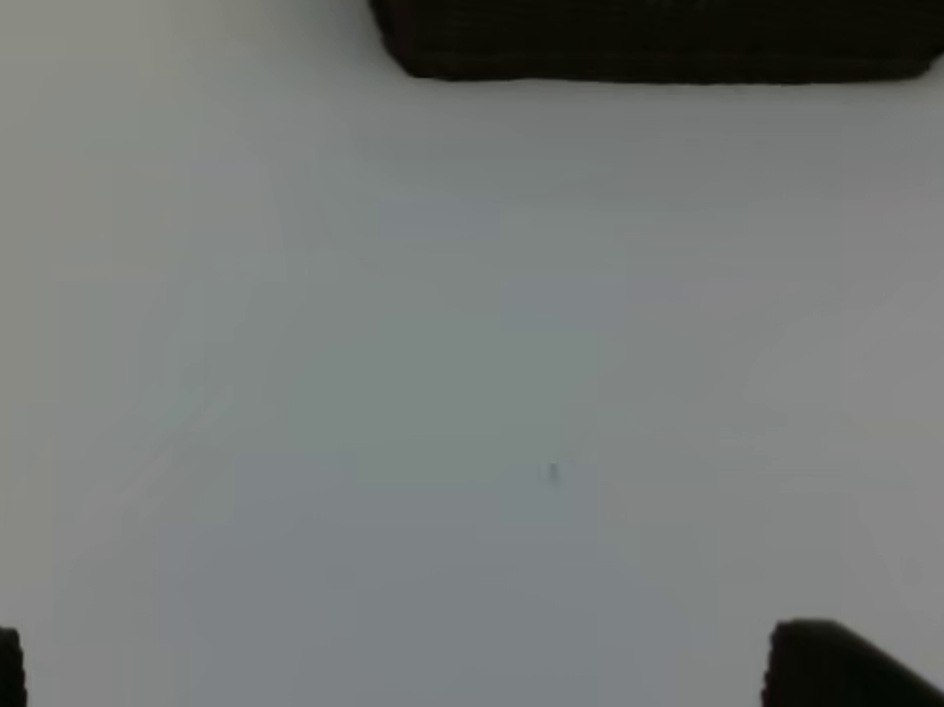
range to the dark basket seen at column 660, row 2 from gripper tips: 15.2 in
